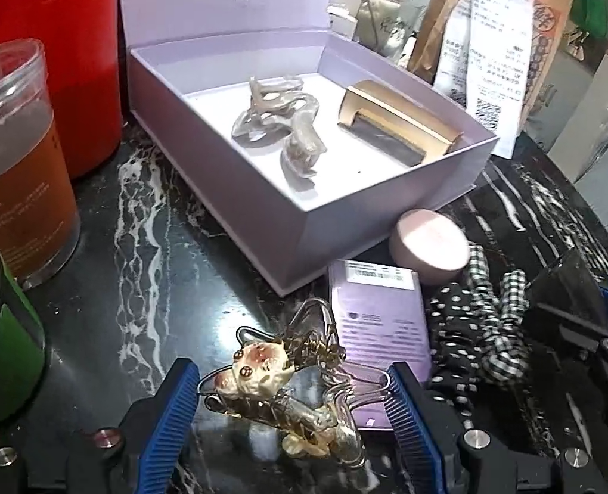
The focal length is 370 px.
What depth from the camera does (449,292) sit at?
191mm

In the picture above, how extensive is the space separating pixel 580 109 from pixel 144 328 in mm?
1967

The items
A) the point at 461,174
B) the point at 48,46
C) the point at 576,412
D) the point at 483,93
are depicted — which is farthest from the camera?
the point at 483,93

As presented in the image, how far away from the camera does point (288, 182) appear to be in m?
0.243

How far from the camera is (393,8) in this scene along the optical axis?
0.436 meters

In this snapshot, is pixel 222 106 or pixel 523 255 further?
pixel 222 106

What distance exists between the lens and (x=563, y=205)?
348mm

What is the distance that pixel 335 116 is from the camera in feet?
1.061

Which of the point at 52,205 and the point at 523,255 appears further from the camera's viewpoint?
the point at 523,255

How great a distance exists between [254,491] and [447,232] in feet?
0.599

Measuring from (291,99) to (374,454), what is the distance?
0.770ft

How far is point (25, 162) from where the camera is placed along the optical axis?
0.385 ft

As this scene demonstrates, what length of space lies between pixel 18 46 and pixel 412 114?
0.278 m

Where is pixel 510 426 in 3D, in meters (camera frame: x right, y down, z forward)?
(0.117, 0.097, 0.162)

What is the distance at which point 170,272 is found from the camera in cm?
18.3

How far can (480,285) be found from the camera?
199 mm

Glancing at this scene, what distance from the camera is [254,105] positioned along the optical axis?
0.243 meters

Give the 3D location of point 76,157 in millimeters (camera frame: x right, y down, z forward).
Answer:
(-145, -60, 198)

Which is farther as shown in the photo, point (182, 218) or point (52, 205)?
point (182, 218)

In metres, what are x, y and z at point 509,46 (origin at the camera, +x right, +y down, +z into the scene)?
(0.228, -0.225, 0.315)

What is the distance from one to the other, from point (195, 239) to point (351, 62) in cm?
26.8

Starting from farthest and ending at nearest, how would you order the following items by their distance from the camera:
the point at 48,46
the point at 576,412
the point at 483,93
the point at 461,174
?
the point at 483,93 → the point at 461,174 → the point at 576,412 → the point at 48,46

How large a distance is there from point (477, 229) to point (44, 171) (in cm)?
28.8
